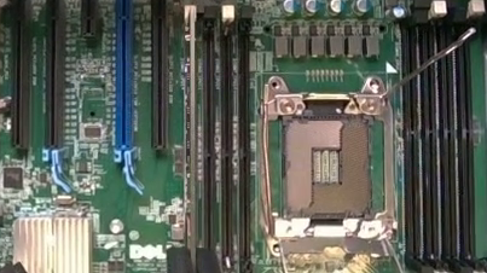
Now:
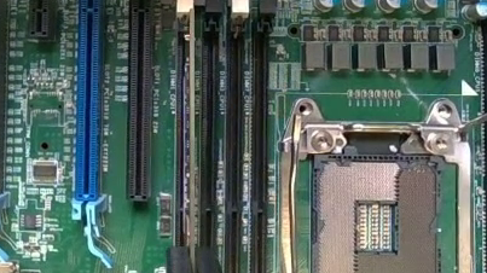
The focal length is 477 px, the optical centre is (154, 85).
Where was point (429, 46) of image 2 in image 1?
[362, 38]
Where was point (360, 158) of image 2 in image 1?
[315, 118]
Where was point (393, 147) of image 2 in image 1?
[338, 110]
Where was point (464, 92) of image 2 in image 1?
[388, 70]
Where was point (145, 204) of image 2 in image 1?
[164, 153]
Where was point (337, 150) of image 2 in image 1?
[298, 112]
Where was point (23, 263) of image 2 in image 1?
[78, 197]
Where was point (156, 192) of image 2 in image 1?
[172, 145]
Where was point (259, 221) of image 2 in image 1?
[244, 163]
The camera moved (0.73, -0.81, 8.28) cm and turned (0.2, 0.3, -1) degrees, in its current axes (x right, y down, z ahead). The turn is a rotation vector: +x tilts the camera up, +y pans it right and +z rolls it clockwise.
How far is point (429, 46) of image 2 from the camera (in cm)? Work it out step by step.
Match in image 1: (362, 38)
Lens distortion: small
Corrected for the turn = (362, 38) rotated by (-0.2, -0.3, 1) degrees = (360, 43)
Disparity in x = 360 − 429 = -69 px
Pixels from centre = 360 − 154 = 206 px
Depth = (focal length × move right − pixels from centre × move ahead) ÷ disparity = (477 × 0.73 − 206 × 8.28) ÷ (-69) = (348.21 − 1705.68) ÷ (-69) = -1357.47 ÷ (-69) = 19.7 cm
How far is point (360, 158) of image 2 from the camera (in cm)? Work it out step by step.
Match in image 1: (315, 118)
Lens distortion: small
Corrected for the turn = (315, 118) rotated by (-0.2, -0.3, 1) degrees = (312, 122)
Disparity in x = 312 − 360 = -48 px
Pixels from centre = 312 − 154 = 158 px
Depth = (focal length × move right − pixels from centre × move ahead) ÷ disparity = (477 × 0.73 − 158 × 8.28) ÷ (-48) = (348.21 − 1308.24) ÷ (-48) = -960.03 ÷ (-48) = 20.0 cm
